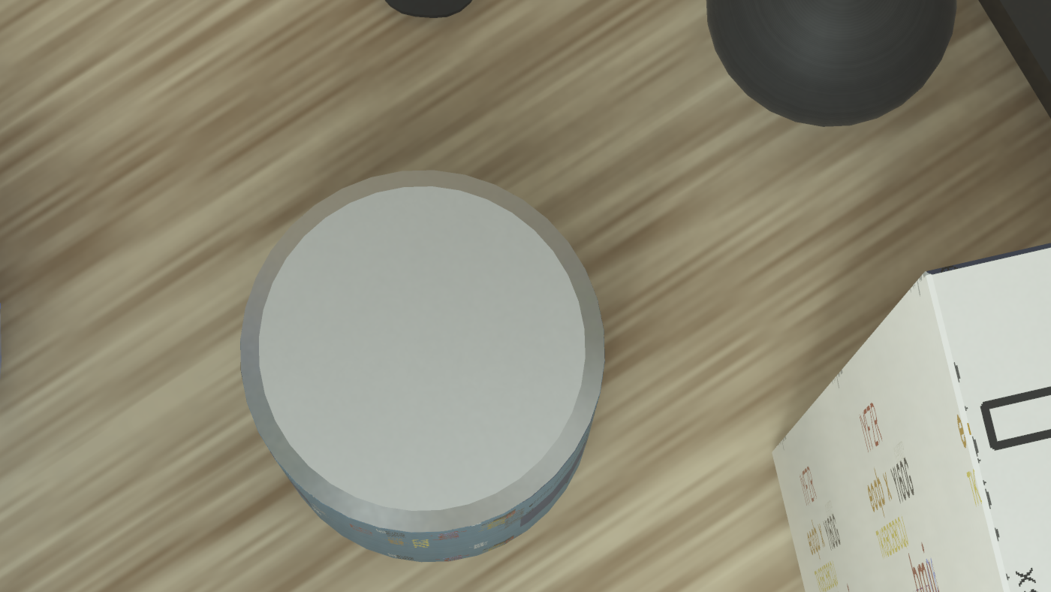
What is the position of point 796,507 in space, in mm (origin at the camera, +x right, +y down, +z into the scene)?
(61, 47, 810)

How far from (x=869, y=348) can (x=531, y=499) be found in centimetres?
13.3

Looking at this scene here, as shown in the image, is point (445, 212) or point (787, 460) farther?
point (787, 460)

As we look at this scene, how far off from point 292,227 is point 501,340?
49 millimetres

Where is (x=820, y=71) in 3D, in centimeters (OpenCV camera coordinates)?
(6.5, -5.0, 80.1)

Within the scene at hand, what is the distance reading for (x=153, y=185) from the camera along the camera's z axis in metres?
0.845

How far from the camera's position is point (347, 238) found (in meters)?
0.733

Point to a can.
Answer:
(424, 363)

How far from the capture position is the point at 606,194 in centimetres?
84.6

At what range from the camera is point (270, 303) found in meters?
0.731

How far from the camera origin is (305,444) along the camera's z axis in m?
0.727

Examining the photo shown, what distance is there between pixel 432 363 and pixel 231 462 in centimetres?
12.1

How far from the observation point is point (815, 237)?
2.773 feet

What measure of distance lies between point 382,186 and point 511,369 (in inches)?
1.80

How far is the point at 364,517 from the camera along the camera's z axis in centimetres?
72.9

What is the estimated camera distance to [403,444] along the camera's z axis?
72.8cm

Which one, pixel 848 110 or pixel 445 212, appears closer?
pixel 445 212
